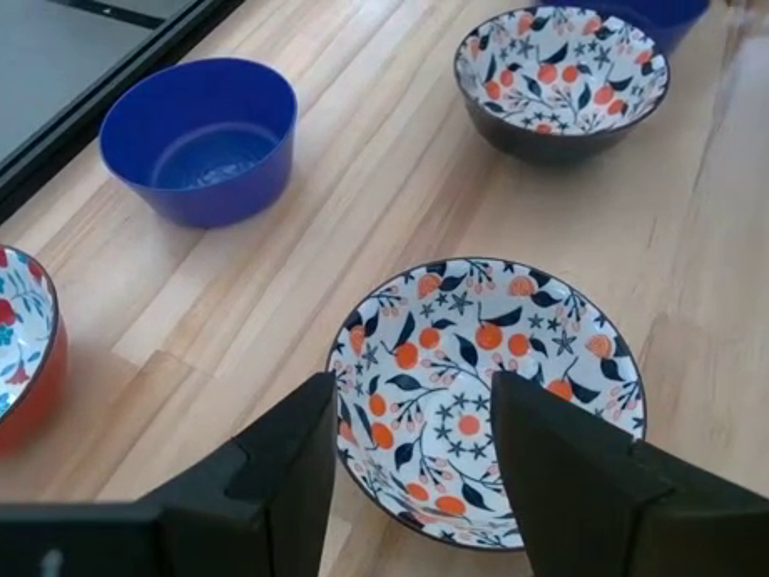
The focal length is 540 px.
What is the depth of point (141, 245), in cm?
33.1
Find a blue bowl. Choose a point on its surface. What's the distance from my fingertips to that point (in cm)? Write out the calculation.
Where the fingertips would meet: pixel (419, 401), depth ≈ 11.0 cm
Blue bowl: pixel (199, 126), depth ≈ 37.3 cm
Forward = object depth - fingertip depth = 37.3 - 11.0 = 26.3 cm
Right of the fingertips ≈ -12.7 cm
Down from the fingertips ≈ -14.4 cm
Total distance = √(forward² + right² + down²) = √(26.3² + (-12.7)² + (-14.4)²) = 32.6 cm
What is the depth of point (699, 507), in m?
0.056
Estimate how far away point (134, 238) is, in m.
0.335
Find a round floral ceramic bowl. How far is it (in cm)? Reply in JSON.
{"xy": [470, 316], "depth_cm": 25.4}
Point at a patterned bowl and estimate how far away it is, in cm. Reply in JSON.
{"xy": [559, 69], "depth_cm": 35.3}
